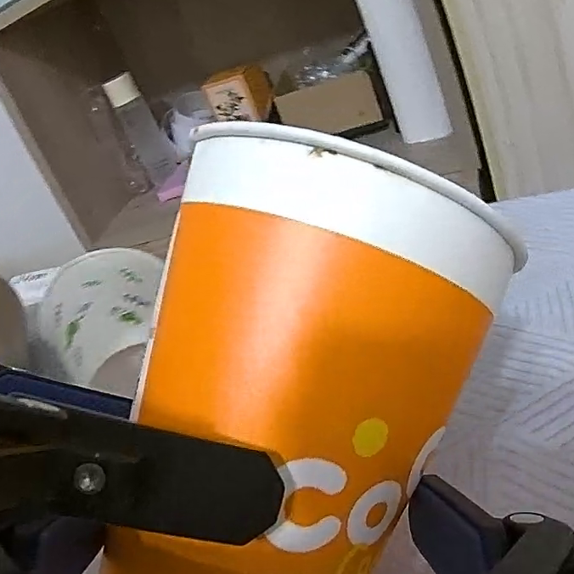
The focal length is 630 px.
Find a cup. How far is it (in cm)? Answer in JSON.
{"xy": [335, 284], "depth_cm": 11.1}
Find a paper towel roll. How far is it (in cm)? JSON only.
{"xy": [382, 0], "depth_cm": 54.5}
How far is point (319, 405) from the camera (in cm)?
11.4
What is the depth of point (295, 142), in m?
0.110
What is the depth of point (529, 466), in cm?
19.2
